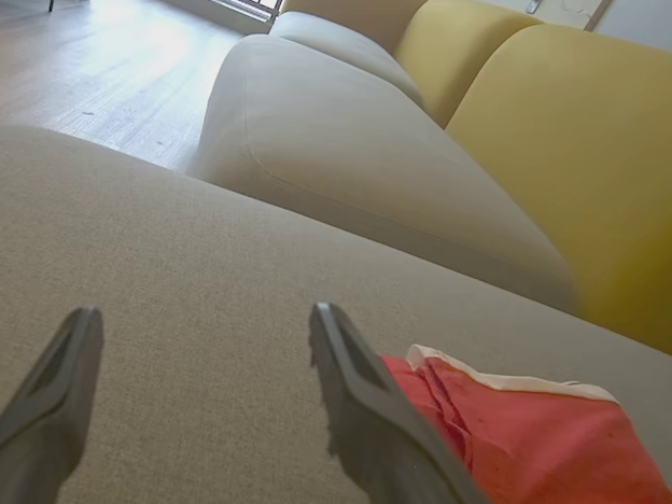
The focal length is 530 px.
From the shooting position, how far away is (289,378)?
0.956 ft

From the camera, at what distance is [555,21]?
216.3 cm

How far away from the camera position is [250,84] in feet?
3.382

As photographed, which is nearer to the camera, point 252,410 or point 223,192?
point 252,410

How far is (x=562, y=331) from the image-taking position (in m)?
0.538

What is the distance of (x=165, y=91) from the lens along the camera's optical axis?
1.886 metres

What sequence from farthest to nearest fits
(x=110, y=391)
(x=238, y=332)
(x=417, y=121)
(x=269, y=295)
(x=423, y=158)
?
1. (x=417, y=121)
2. (x=423, y=158)
3. (x=269, y=295)
4. (x=238, y=332)
5. (x=110, y=391)

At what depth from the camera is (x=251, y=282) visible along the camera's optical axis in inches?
13.95

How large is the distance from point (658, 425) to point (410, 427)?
1.457ft

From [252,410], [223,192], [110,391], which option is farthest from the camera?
[223,192]

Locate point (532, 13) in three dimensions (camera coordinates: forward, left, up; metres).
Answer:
(2.369, -0.762, 0.952)

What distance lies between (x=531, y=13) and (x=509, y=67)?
986 mm

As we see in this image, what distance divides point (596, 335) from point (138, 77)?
1.812 m

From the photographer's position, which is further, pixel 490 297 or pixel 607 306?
pixel 607 306

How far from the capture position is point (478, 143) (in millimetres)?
1519

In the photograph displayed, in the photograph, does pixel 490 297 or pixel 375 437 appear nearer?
pixel 375 437

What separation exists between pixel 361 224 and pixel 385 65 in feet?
4.989

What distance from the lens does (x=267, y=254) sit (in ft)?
1.312

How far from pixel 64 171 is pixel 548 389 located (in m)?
0.364

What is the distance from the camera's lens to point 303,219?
1.658 feet

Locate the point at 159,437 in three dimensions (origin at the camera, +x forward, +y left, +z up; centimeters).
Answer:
(22.1, 7.7, -8.3)

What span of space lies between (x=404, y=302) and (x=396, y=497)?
36.3 centimetres

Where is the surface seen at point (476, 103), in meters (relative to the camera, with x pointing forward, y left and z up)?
(1.656, -0.386, 0.421)
